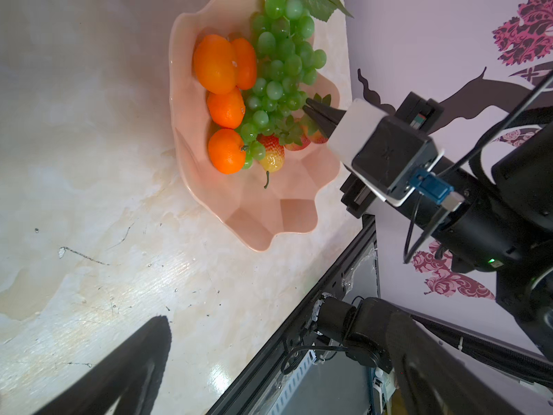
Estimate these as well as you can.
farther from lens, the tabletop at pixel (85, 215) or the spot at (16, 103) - The tabletop at pixel (85, 215).
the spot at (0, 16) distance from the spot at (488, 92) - 25.4 inches.
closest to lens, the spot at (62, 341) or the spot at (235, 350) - The spot at (62, 341).
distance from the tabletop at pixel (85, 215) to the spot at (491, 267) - 13.0 inches.
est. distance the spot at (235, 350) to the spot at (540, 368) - 26.6 inches.
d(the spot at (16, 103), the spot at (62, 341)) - 6.3 inches.
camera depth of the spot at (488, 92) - 16.9 inches.
